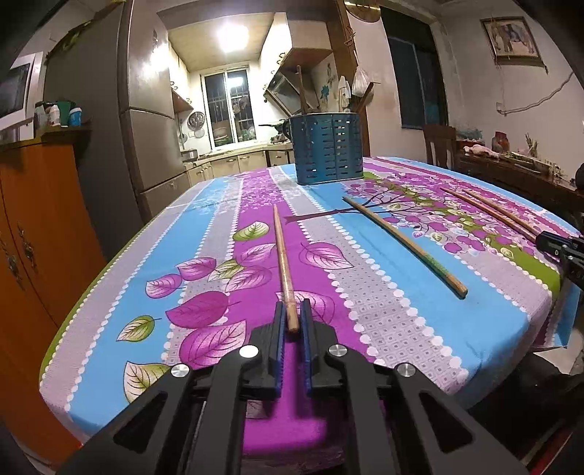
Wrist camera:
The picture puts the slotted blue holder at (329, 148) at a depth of 410 mm.
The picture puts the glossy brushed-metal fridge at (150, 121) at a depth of 747 mm.
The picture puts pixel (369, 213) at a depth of 255 mm.
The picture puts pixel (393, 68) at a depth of 1284 mm.
